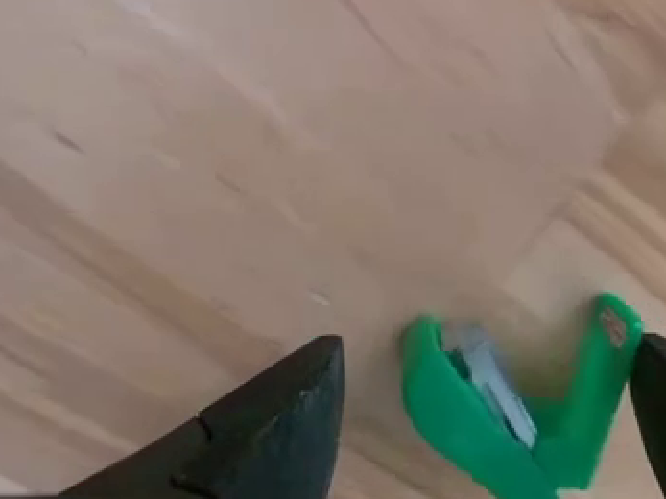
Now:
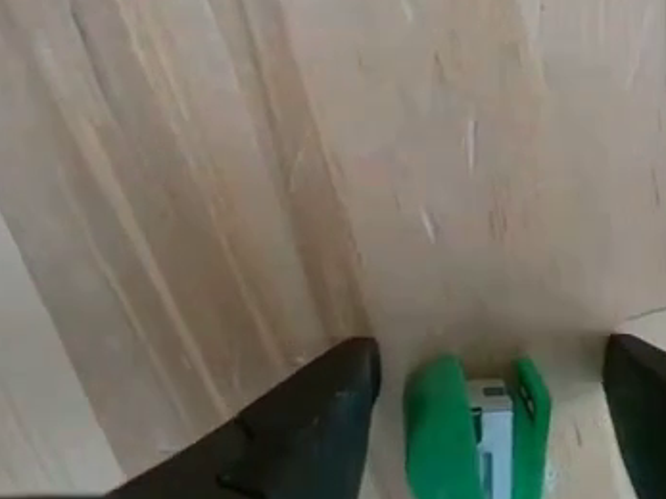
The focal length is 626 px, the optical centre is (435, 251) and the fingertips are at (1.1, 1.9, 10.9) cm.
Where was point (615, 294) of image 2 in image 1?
[491, 252]
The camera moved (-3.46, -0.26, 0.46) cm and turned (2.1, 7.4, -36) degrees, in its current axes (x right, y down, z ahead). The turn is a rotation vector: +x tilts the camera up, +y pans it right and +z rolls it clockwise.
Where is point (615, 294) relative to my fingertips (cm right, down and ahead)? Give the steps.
In image 1: (491, 252)
Lens distortion: small
Corrected for the turn = (491, 252) rotated by (-2.1, -7.4, 36) degrees = (397, 282)
Shift in x = 397 - 615 = -218 px
Pixels from centre = 397 - 435 = -38 px
Depth = (focal length * move right - pixels from centre * move ahead) / shift = (626 * (-3.46) - (-38) * 0.46) / (-218) = (-2165.96 - (-17.48)) / (-218) = -2148.48 / (-218) = 9.9 cm
Right of the camera = (x - centre x) * depth / focal length = (615 - 435) * 9.9 / 626 = 2.8 cm
Down from the camera = (y - centre y) * depth / focal length = (294 - 251) * 9.9 / 626 = 0.7 cm
From the fingertips = (right, down, depth) - fingertips = (2.8, 0.7, 9.9) - (1.1, 1.9, 10.9) = (1.7, -1.2, -1.0) cm
Between the fingers? maybe
